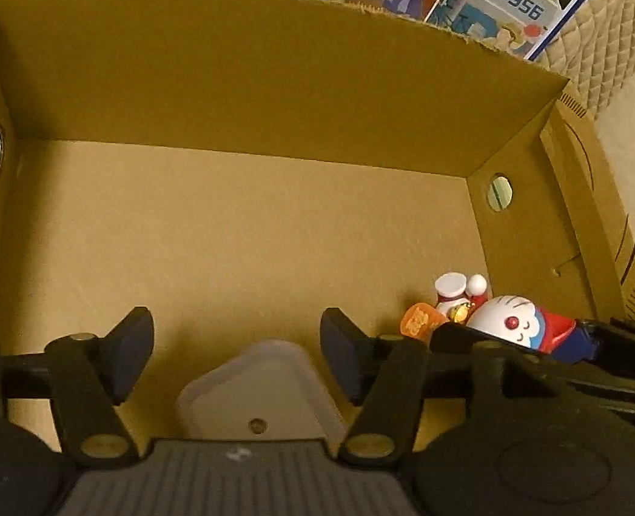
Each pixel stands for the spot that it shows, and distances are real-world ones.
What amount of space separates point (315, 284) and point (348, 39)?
0.139 metres

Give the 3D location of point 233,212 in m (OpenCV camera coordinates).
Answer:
(-0.049, -0.027, 0.263)

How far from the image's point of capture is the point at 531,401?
74 mm

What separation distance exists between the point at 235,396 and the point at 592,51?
2.147 ft

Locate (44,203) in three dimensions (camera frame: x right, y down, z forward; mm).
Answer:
(-153, -28, 221)

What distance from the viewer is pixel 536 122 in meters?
0.265

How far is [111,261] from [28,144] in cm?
9.3

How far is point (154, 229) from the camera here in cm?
24.2

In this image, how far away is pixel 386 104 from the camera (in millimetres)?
248

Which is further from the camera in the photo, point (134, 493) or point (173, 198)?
point (173, 198)

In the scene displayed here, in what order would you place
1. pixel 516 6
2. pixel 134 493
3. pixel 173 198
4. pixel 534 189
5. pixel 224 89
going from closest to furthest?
pixel 134 493 → pixel 224 89 → pixel 173 198 → pixel 534 189 → pixel 516 6

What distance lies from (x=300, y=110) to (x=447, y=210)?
143 millimetres

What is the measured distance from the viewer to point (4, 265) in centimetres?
20.0

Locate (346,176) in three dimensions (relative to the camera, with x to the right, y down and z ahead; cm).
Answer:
(2.0, -5.5, 30.3)

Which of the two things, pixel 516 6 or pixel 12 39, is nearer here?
pixel 12 39

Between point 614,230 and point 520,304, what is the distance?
0.299ft

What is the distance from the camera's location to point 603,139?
732mm

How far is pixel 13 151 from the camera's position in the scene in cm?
21.2

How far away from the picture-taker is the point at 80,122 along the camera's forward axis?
0.727ft

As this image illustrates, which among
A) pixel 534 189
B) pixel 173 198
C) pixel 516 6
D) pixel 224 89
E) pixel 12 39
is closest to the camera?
pixel 12 39

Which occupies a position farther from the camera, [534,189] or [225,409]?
[534,189]

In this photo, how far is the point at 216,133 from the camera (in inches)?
9.99

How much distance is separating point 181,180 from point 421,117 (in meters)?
0.151
